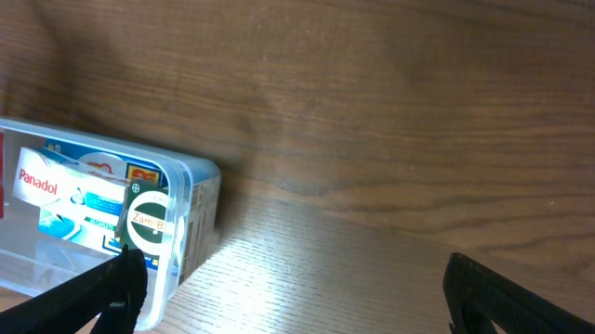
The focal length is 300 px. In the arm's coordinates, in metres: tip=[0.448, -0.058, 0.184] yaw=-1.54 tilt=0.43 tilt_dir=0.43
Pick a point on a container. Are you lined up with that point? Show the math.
Container: at (44, 259)
Where the gripper would land: (331, 195)
Gap right in the picture ~ -0.312 m
Gap up in the picture ~ -0.079 m
Picture right, in the arm's axes = (cos(yaw), sin(yaw)) = (cos(-1.54), sin(-1.54)) = (0.031, -1.000)
Picture up, in the arm's axes = (-sin(yaw), cos(yaw)) = (1.000, 0.031)
Move = gap right * picture right + gap up * picture up = -0.312 * (0.031, -1.000) + (-0.079) * (1.000, 0.031) = (-0.089, 0.310) m
New position = tip + move = (0.448, -0.058) + (-0.089, 0.310) = (0.359, 0.252) m
Distance to move = sqrt((-0.089)**2 + 0.310**2) = 0.323 m
Lined up (within 0.02 m)? 0.323 >= 0.02, so no
